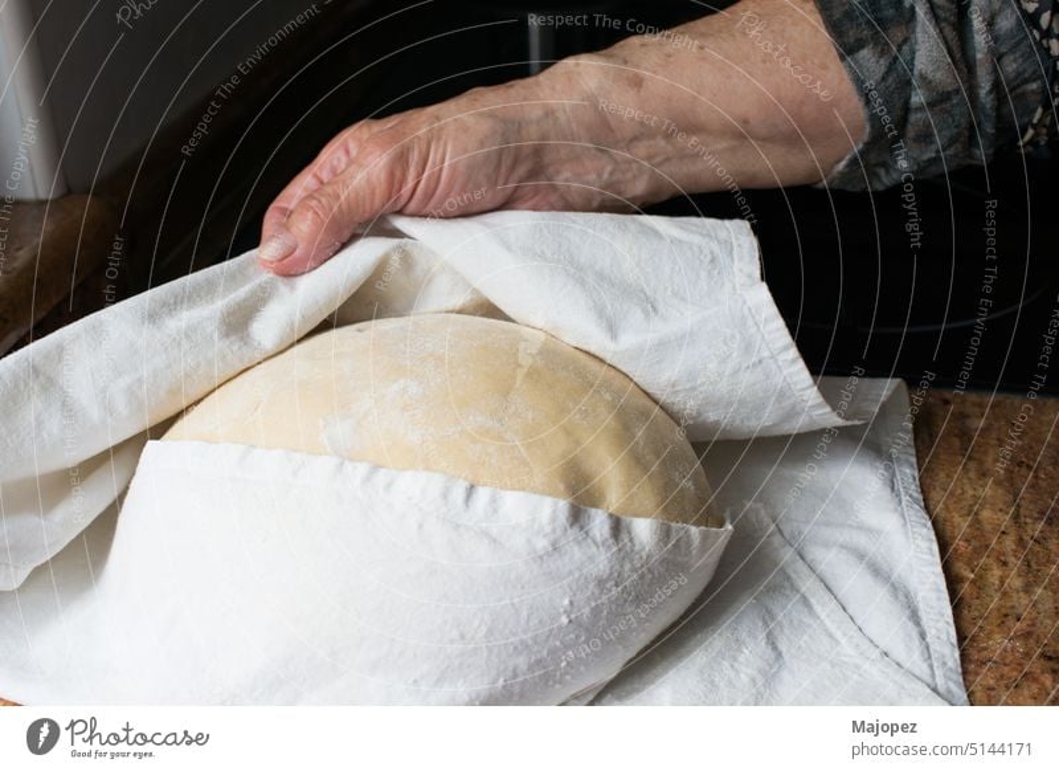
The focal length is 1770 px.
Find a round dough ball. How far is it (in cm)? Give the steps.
Position in the image: (466, 413)
Edges: (200, 402), (692, 453)
Span in pixels = √((692 − 200)² + (453 − 402)²) = 495 px
Physical span ≈ 23.5 cm
Depth = focal length × physical span / span in pixels = 1770 × 23.5 / 495 = 84.0 cm
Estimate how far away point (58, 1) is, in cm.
96.3
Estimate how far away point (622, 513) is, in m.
0.833
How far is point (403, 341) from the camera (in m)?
0.865
